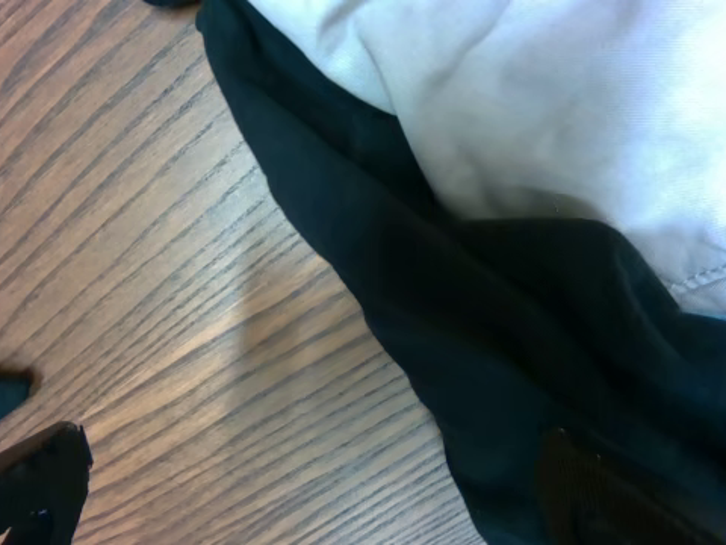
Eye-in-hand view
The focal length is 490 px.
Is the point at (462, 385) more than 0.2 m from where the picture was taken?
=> Nope
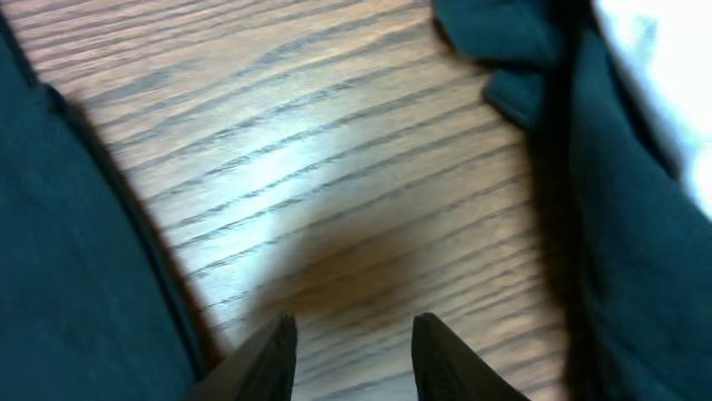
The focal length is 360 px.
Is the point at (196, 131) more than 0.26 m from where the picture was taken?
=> Nope
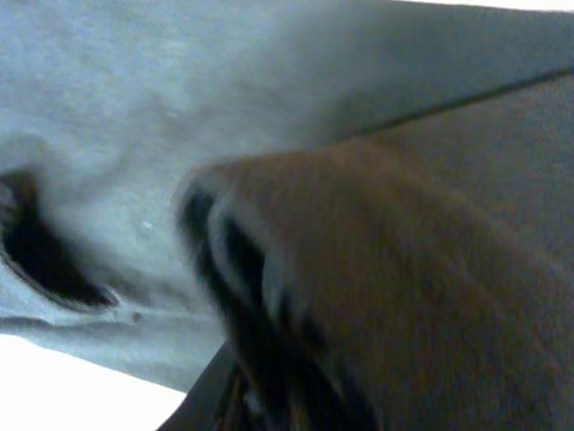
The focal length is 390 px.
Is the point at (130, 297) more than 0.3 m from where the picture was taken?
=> Nope
